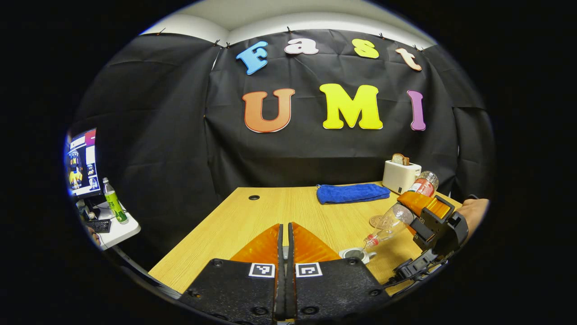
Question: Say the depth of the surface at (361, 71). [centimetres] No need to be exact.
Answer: 63 cm

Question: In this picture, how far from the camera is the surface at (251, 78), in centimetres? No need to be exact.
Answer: 77 cm

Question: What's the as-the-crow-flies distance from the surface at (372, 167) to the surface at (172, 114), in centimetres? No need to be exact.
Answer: 118 cm

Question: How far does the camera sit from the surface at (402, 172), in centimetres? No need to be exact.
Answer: 52 cm

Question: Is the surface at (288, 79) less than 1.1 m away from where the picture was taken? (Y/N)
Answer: Y

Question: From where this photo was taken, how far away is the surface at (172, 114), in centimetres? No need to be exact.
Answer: 57 cm

